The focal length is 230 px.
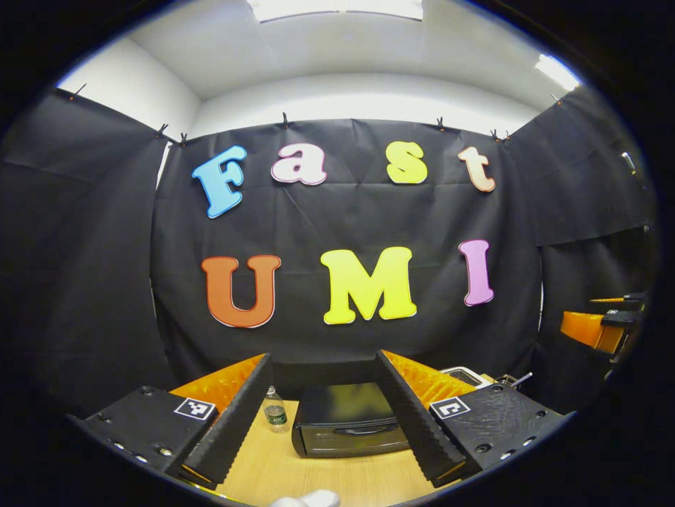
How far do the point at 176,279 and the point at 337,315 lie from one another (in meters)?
0.59

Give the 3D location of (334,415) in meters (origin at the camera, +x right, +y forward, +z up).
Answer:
(-0.001, 0.338, -0.368)

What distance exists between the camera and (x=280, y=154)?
2.684 ft

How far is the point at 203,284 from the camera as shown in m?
0.69

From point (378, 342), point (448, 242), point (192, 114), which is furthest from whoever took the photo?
point (192, 114)

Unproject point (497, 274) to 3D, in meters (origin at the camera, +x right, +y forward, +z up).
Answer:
(0.650, 0.738, -0.090)

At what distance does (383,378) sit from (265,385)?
7.5cm

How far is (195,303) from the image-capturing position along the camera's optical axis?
0.65m

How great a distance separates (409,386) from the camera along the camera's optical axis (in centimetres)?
9.1

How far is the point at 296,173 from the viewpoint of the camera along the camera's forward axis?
80.2cm

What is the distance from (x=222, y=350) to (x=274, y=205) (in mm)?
620

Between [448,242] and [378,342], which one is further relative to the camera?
[448,242]

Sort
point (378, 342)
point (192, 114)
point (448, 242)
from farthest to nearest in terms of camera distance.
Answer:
point (192, 114)
point (448, 242)
point (378, 342)

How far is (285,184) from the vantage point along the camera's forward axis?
0.80m

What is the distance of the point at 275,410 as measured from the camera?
0.41 meters

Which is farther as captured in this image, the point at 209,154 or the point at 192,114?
the point at 192,114

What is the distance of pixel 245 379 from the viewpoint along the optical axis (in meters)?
0.10

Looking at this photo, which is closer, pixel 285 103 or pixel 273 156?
pixel 273 156

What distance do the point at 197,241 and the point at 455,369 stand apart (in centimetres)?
100.9

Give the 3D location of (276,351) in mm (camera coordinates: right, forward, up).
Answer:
(-194, 646, -359)

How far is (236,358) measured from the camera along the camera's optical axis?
0.63 m

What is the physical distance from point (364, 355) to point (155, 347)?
770mm

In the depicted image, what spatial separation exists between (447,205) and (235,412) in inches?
35.95
